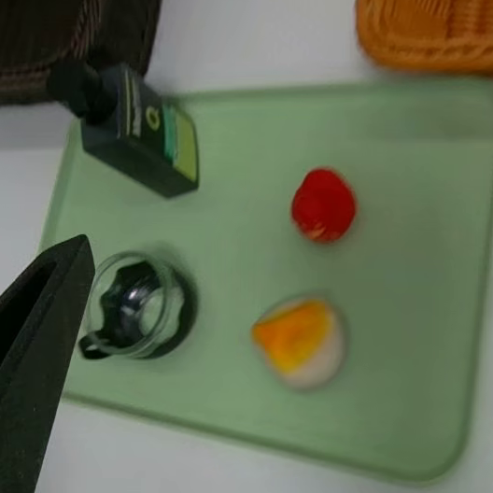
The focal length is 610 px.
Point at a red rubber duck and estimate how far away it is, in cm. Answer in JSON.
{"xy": [321, 207], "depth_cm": 40.6}
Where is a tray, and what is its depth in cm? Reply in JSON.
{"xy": [408, 134], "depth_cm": 43.0}
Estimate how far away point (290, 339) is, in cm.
38.7
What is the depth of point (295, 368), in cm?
38.7
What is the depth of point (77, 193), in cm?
55.4
